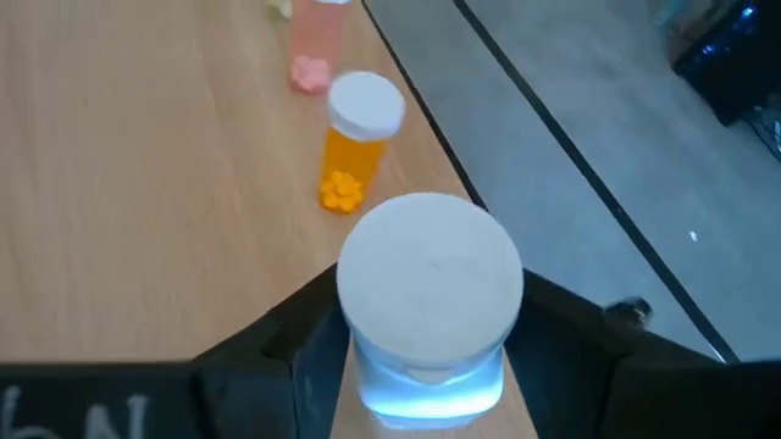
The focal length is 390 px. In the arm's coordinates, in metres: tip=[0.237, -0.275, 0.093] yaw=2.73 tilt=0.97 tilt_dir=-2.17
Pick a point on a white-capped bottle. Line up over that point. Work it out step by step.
White-capped bottle: pixel (426, 287)
Where the gripper would land: (427, 287)
Error right in the image: about -0.010 m
Error up in the image: about -0.012 m
Image right, in the arm's axes = (cos(yaw), sin(yaw)) = (cos(2.73), sin(2.73)) = (-0.916, 0.400)
Image up, in the arm's axes = (-sin(yaw), cos(yaw)) = (-0.400, -0.916)
Move = error right * image right + error up * image up = -0.010 * (-0.916, 0.400) + (-0.012) * (-0.400, -0.916) = (0.014, 0.007) m
New position = tip + move = (0.237, -0.275) + (0.014, 0.007) = (0.251, -0.268) m
Length of the move = sqrt(0.014^2 + 0.007^2) = 0.016 m
Lined up to begin with (within 0.02 m)? 0.016 < 0.02, so yes
